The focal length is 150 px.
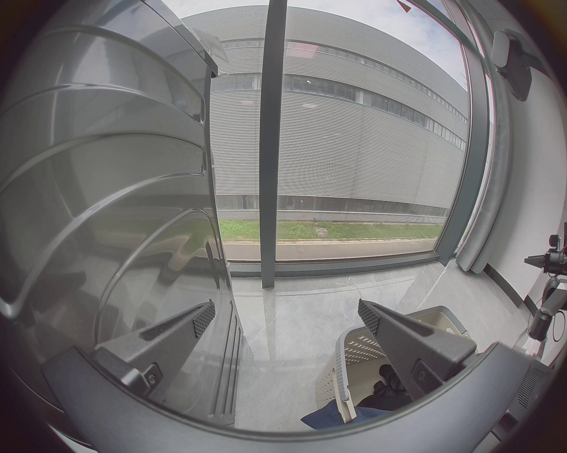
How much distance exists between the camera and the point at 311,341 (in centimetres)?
53.3

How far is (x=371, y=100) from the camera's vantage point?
1.751 ft

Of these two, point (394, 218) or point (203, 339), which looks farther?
point (394, 218)

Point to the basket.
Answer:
(348,354)

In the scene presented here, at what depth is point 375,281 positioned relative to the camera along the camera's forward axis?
834 millimetres

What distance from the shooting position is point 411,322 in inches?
2.12

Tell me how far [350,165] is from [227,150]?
1.888 ft

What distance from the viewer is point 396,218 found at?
2.784 ft

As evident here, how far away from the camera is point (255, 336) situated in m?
0.54

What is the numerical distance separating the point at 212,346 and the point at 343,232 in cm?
82.0

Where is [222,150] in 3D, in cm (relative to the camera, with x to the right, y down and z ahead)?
(-26.0, -32.5, 59.0)

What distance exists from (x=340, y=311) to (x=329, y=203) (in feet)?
1.79

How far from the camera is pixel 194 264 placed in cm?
20.9

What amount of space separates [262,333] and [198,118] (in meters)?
0.72

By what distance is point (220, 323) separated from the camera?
0.30 m

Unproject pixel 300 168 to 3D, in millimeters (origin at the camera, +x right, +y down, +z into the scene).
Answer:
(81, -265, 682)

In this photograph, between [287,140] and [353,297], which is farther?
[353,297]

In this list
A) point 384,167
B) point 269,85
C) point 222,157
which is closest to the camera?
point 269,85
